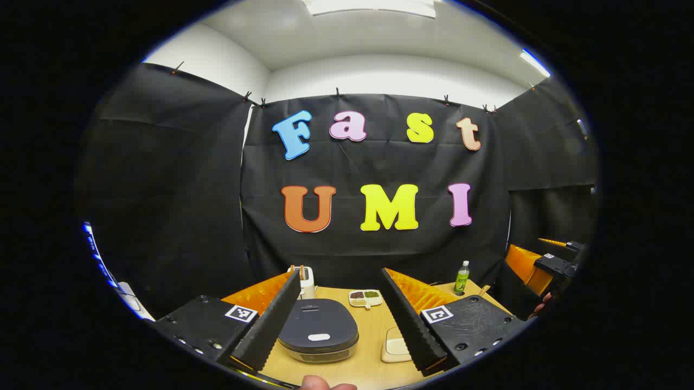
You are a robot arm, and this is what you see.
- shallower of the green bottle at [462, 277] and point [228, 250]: the green bottle at [462, 277]
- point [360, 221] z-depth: 91.9 cm
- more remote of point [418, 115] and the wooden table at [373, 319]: point [418, 115]
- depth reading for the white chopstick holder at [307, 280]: 62.2 cm
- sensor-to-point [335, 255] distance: 90.2 cm
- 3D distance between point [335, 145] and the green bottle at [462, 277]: 102.1 cm
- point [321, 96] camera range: 96.8 cm
